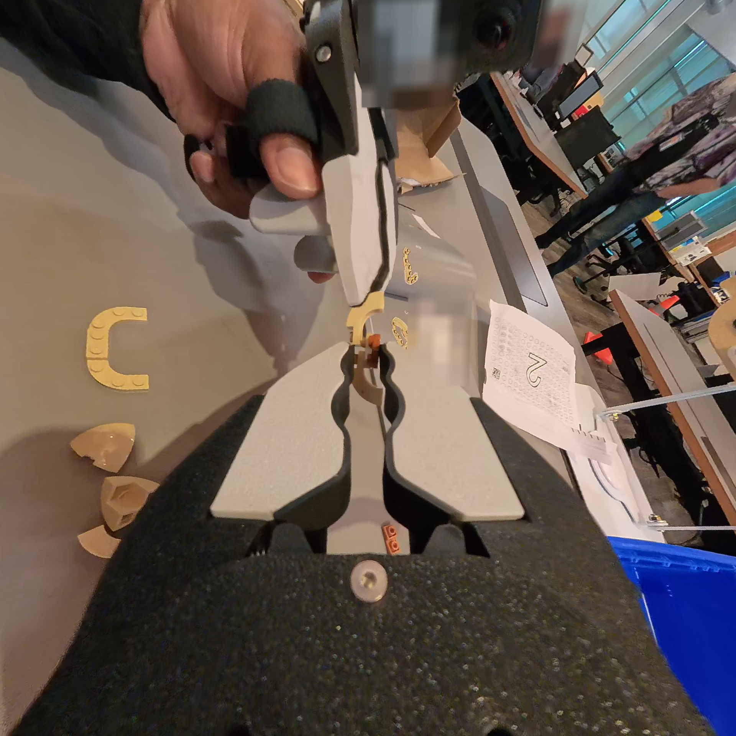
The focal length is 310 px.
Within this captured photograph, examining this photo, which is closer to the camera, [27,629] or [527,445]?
[527,445]

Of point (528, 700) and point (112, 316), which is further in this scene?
point (112, 316)

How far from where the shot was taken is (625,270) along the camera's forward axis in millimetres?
4326

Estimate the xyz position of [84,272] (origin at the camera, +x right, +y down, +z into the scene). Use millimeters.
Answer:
(-152, -51, 166)

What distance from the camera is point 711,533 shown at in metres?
1.105

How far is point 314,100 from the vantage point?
0.127 metres

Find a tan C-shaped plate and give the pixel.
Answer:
(97, 344)

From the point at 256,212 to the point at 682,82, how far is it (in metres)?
8.272

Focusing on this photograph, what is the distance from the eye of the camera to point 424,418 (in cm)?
8.7

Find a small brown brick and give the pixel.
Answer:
(374, 345)

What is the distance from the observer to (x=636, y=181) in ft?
7.319

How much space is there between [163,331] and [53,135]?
0.141 m

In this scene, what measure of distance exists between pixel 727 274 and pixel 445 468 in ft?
21.750

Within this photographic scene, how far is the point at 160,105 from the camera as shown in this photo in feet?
0.598

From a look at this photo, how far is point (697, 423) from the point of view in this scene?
124.6 cm

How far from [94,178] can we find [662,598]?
0.582m

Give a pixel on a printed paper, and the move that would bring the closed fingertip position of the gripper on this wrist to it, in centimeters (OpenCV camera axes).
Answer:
(529, 366), offset (19.4, 0.8, 22.6)

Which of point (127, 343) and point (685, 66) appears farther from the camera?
point (685, 66)

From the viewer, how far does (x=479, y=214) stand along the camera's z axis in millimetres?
518

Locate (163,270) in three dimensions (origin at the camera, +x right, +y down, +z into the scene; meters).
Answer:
(-0.126, -0.060, 0.190)
